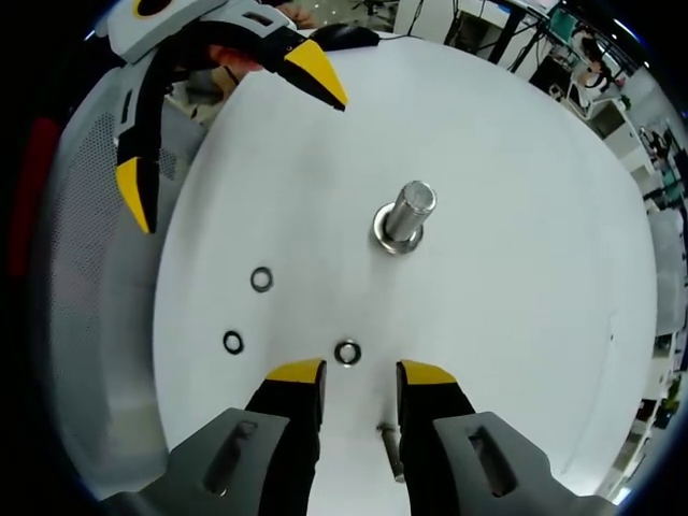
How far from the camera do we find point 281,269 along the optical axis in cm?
16.3

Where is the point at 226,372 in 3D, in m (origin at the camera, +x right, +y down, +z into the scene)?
(-0.101, 0.087, 0.147)

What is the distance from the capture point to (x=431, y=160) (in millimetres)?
185

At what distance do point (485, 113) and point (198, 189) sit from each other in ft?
1.109

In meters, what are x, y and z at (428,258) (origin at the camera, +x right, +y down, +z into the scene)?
(0.058, -0.004, 0.168)

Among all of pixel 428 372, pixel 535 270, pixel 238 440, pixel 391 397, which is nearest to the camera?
pixel 238 440

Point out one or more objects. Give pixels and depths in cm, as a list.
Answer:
- washers (339, 350): 15.3 cm
- small bolt (389, 445): 12.2 cm

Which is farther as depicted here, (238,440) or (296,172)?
(296,172)

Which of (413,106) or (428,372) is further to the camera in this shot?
(413,106)

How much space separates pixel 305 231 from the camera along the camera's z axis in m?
0.169

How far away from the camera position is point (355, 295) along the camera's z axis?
0.529 feet

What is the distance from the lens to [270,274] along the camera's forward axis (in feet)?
0.530

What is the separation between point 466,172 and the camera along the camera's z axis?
184mm

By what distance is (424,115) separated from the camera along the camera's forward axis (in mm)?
196

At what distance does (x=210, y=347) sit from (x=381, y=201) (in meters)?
0.183

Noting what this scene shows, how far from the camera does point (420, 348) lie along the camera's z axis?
155 mm

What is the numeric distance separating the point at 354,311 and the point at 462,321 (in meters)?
0.085

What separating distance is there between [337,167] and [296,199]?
44 millimetres
